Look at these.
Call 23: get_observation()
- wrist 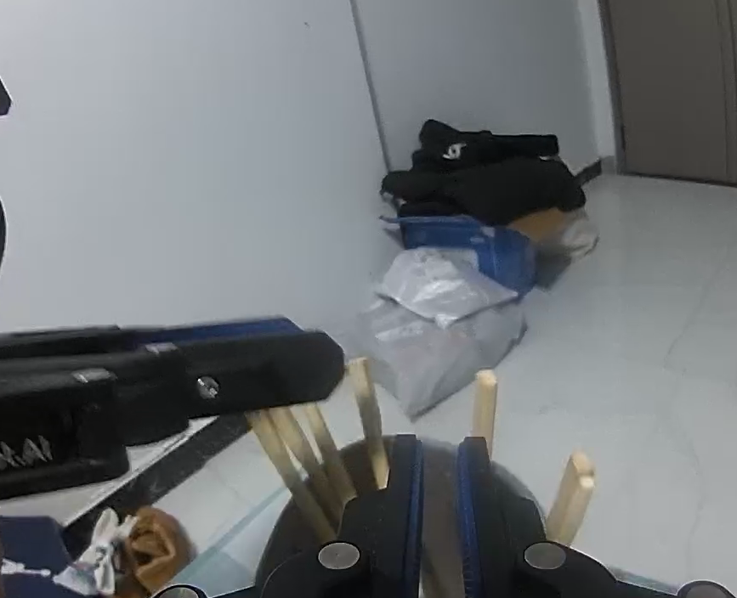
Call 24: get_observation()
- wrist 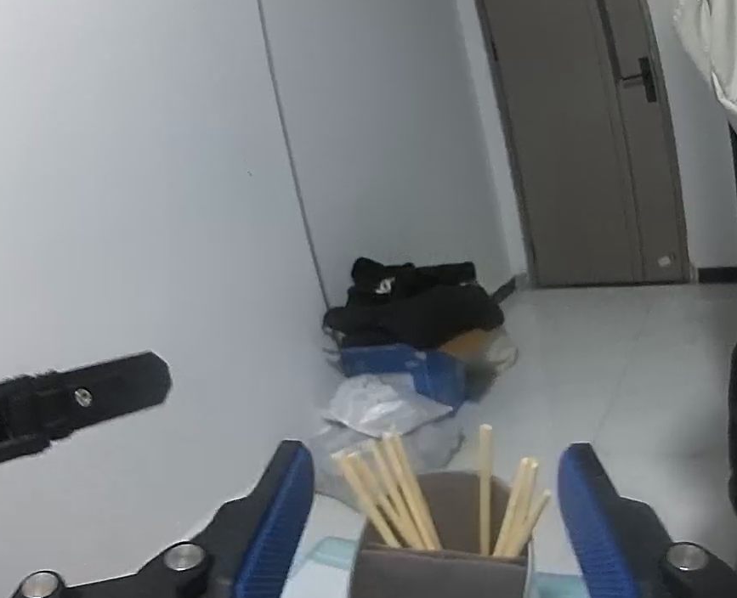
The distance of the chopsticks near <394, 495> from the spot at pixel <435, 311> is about 1.19 metres.
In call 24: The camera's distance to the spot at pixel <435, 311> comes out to 1.47 metres.
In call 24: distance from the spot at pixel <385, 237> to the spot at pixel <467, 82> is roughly 1.09 metres
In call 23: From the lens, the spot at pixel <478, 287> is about 1.25 metres away.
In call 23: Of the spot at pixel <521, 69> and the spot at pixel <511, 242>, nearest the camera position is the spot at pixel <511, 242>.
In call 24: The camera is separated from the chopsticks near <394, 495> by 0.30 metres.
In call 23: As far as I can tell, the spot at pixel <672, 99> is 1.96 metres from the camera.
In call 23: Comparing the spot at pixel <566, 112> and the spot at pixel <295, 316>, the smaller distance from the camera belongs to the spot at pixel <295, 316>.
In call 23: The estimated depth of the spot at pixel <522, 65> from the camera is 1.77 metres.
